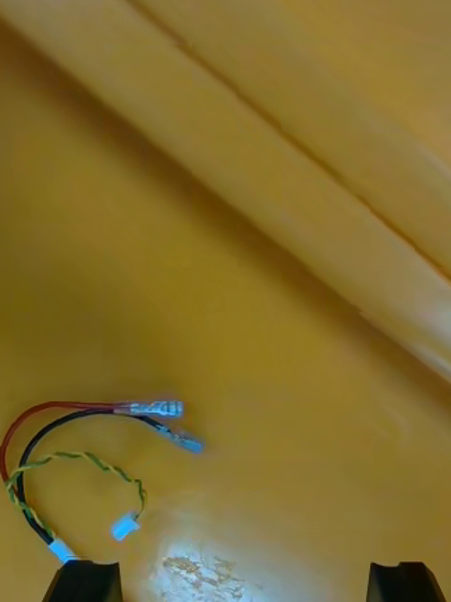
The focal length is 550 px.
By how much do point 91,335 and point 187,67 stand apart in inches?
4.00

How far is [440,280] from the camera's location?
4.01 inches

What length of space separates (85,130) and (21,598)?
0.549 feet

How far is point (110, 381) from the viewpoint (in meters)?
0.178

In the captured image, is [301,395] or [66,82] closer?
[66,82]

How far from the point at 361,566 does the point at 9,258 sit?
0.527 feet

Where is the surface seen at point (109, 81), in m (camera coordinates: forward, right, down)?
(0.094, -0.020, -0.037)

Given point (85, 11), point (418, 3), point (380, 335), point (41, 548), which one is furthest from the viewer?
point (41, 548)

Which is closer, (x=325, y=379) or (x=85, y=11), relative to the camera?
(x=85, y=11)

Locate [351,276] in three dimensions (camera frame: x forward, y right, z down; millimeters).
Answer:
(102, 24, -5)

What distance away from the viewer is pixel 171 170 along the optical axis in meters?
0.160

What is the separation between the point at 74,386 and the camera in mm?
179

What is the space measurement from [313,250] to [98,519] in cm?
13.9

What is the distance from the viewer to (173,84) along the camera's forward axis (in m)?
0.094

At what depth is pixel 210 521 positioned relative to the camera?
7.52 inches

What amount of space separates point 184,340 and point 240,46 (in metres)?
0.099

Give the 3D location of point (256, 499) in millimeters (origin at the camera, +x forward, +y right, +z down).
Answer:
(188, 11, 69)

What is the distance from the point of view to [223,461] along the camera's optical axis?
18.5cm

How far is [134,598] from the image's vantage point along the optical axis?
20.0 centimetres

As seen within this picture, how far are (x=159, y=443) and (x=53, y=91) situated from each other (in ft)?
0.369

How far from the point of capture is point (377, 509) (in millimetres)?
189

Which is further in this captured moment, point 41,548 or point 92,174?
point 41,548

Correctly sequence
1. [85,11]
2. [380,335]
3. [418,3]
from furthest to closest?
[380,335], [418,3], [85,11]
